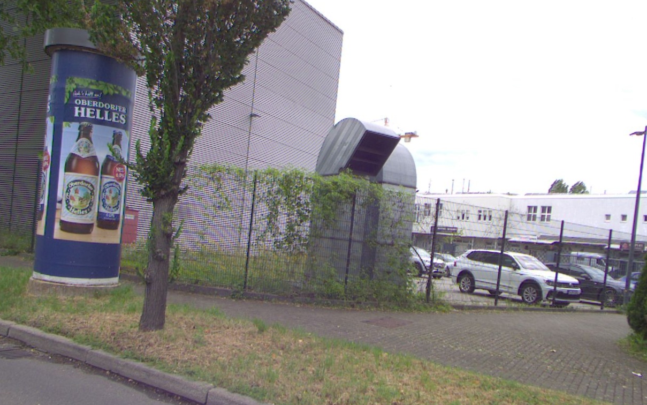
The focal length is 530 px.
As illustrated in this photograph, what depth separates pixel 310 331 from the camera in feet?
26.1

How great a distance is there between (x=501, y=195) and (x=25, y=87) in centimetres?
6812

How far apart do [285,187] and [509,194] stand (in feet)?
246

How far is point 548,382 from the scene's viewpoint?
6.74m

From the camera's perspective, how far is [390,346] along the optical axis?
8.01 m

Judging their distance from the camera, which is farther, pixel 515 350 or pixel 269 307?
pixel 269 307

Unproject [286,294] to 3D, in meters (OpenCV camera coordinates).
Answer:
(-0.84, 2.01, 11.90)

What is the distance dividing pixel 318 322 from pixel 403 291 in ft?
13.0

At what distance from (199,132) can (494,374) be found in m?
4.78

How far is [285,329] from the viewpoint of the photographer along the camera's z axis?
7.42 meters

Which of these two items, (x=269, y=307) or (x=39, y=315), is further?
(x=269, y=307)

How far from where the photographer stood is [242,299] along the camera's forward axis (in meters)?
11.2

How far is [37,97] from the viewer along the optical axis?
20.3 meters

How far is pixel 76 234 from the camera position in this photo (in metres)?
8.54

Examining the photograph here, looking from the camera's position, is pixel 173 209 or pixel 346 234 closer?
pixel 173 209

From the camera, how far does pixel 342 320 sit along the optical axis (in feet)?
32.9

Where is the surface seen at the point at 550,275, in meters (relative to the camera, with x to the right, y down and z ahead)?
(7.24, 2.25, 16.77)

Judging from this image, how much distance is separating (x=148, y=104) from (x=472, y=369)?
530 cm

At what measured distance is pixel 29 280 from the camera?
907 cm

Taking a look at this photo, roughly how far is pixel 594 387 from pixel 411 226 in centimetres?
646

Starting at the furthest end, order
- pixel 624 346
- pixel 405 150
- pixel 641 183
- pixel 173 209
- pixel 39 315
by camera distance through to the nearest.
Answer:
pixel 641 183
pixel 405 150
pixel 624 346
pixel 39 315
pixel 173 209

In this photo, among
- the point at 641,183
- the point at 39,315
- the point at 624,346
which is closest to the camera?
the point at 39,315

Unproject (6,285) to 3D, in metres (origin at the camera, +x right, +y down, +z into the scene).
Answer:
(-5.19, 1.31, 8.52)
